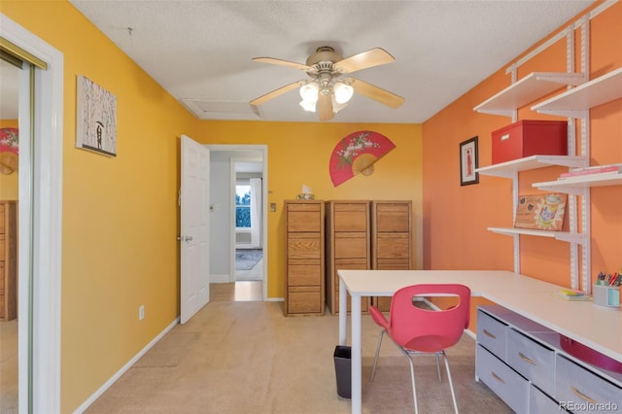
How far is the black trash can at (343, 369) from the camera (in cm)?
190.0
